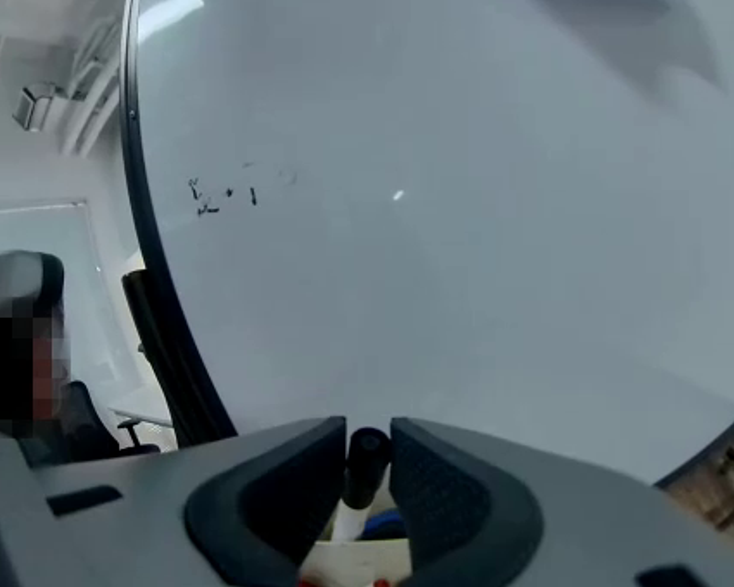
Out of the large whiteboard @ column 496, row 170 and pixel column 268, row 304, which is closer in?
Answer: The large whiteboard @ column 496, row 170.
